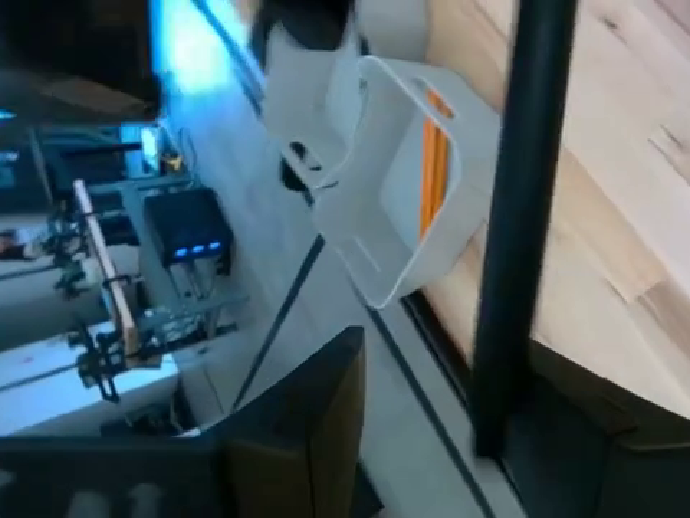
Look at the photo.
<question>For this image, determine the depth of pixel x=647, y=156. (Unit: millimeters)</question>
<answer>Somewhere near 280 mm.</answer>
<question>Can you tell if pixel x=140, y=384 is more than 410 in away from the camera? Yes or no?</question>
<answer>no</answer>
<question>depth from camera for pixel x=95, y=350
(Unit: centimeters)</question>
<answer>Close to 336.4 cm.</answer>
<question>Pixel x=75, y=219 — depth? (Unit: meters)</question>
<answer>Close to 3.493 m.</answer>
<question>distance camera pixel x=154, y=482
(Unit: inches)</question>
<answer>Estimated at 1.5 in.</answer>
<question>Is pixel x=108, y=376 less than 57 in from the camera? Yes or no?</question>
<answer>no</answer>
